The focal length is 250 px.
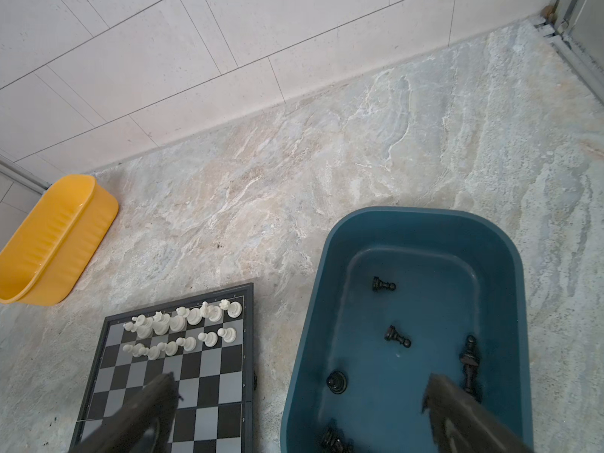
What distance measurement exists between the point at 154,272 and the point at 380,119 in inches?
17.18

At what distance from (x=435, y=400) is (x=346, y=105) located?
0.457 m

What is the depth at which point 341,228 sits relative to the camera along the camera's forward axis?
0.273 meters

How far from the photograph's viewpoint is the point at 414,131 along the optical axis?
0.386 m

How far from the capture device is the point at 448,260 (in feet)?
0.915

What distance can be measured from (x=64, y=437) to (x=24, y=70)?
60.3 cm

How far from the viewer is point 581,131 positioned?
308mm

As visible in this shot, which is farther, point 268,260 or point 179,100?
point 179,100

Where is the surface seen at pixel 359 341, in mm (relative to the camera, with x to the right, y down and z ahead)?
(62, 118, 268)

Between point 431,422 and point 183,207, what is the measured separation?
478mm

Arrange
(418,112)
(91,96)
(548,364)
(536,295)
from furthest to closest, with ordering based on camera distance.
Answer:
(91,96), (418,112), (536,295), (548,364)

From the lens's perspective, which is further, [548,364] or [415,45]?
[415,45]

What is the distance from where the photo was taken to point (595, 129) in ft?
0.997

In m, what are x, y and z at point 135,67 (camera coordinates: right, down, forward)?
(-0.315, -0.279, 0.497)

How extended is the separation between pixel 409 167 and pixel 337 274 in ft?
0.603

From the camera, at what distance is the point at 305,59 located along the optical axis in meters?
0.493

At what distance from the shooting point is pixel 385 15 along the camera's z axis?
44.4cm

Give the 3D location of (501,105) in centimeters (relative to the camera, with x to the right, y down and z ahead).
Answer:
(27.1, -15.2, 35.9)

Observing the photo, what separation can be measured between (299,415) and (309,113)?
440 millimetres

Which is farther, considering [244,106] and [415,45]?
[244,106]

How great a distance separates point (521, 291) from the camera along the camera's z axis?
19.3 centimetres

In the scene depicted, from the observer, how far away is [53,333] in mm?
425

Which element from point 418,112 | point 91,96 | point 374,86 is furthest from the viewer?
point 91,96
